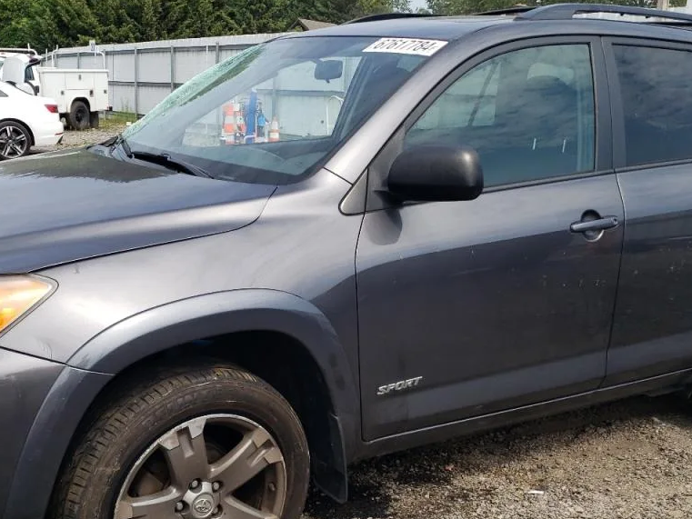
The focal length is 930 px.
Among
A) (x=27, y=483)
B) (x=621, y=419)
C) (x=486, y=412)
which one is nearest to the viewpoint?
(x=27, y=483)

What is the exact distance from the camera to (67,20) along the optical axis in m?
37.7

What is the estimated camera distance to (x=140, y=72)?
25.8m

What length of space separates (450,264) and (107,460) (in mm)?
1225

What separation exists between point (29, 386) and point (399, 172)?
1.23m

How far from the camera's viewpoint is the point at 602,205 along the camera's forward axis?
3.36 m

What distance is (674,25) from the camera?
401cm

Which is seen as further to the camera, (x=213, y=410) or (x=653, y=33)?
(x=653, y=33)

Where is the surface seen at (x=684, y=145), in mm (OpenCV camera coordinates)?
(1324, -442, 3717)

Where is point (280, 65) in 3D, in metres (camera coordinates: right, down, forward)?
(-0.25, -0.74, 3.61)

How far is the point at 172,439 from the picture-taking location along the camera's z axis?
2.56m

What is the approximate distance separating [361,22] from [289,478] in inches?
78.8

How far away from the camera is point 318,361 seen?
2.76 metres

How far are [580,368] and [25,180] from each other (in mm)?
2069

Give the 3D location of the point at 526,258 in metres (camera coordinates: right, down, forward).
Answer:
(0.60, 0.00, 3.15)

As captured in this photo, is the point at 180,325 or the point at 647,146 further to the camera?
the point at 647,146

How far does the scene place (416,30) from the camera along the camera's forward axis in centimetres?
345

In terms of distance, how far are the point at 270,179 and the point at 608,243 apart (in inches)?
49.9

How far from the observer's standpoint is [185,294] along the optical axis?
2513 millimetres

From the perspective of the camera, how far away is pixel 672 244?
354 centimetres

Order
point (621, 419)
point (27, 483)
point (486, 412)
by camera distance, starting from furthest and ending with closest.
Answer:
point (621, 419) > point (486, 412) > point (27, 483)

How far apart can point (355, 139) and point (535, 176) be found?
716 millimetres
